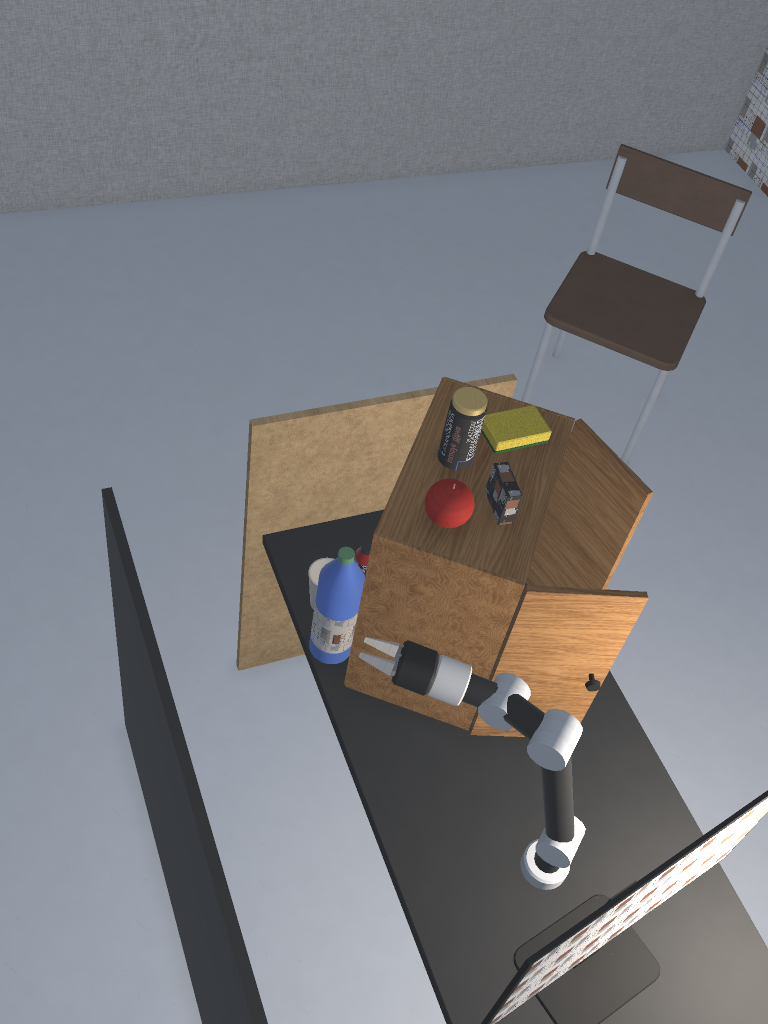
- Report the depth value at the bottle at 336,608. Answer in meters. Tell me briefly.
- The camera is 2.06 m from the bottle at 336,608.
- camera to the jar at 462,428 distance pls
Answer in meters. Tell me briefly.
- Looks like 1.84 m.
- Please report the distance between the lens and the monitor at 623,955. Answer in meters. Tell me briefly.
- I'd estimate 1.89 m.
